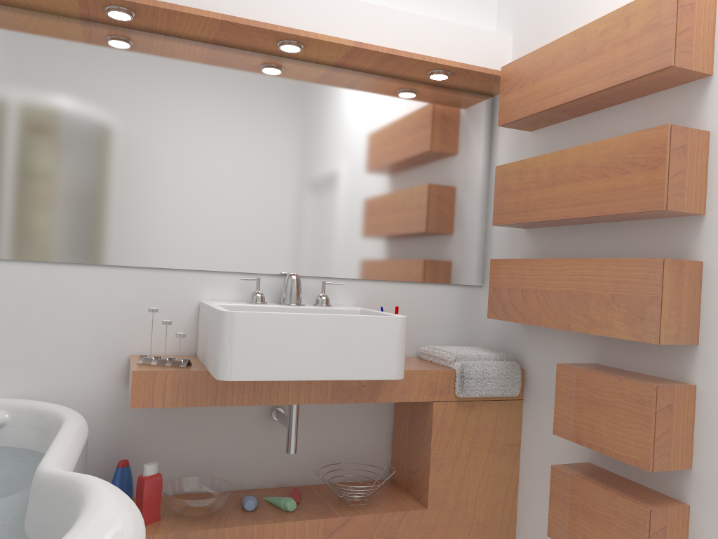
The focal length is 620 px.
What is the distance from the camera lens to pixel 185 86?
240 centimetres

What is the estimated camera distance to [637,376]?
193cm

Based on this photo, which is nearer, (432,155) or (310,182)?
(310,182)

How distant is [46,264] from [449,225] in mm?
1656

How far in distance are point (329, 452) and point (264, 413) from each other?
336mm

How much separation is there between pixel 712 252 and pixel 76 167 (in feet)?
6.96

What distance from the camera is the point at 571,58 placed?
7.10 feet

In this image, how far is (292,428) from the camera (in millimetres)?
2317

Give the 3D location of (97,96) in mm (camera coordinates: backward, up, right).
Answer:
(-2285, 635, -960)

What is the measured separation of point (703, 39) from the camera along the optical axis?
181 centimetres

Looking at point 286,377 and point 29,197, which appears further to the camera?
point 29,197

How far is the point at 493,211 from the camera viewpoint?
8.38ft

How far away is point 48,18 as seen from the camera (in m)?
2.22

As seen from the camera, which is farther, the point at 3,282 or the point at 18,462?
the point at 3,282

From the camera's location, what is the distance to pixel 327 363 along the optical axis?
2.05m

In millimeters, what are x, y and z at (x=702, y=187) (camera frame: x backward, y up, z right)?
(-1813, 238, 1000)

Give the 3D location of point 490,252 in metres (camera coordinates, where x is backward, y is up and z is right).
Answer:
(-2.85, 0.08, 0.60)

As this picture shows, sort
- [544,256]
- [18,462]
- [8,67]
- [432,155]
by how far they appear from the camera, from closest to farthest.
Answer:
[18,462] → [8,67] → [544,256] → [432,155]

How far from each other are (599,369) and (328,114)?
1457 mm

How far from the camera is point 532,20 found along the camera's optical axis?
8.71 feet

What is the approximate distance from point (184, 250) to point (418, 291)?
103cm

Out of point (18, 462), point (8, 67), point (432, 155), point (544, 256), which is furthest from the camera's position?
point (432, 155)

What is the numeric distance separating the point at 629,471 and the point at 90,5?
2.39 metres
